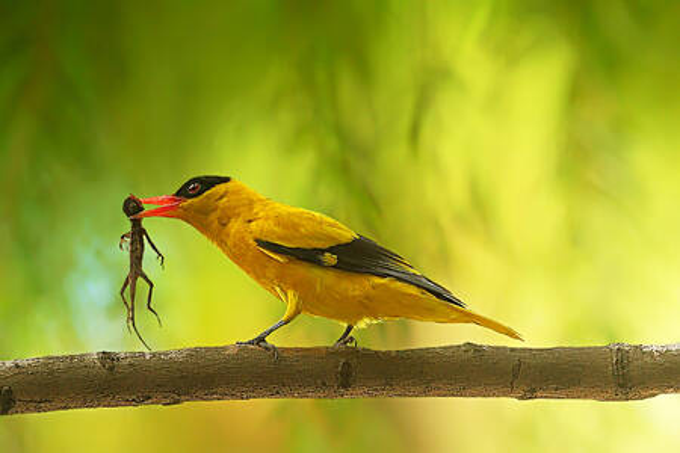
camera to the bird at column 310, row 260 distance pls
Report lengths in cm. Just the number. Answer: 79.5
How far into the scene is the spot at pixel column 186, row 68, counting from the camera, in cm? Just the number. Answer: 80.2
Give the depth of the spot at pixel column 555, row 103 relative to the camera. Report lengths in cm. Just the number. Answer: 82.0
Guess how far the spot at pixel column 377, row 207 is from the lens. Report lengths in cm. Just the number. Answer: 84.8
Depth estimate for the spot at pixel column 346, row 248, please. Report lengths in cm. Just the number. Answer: 79.7
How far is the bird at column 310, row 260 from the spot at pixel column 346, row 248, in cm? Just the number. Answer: 2.4
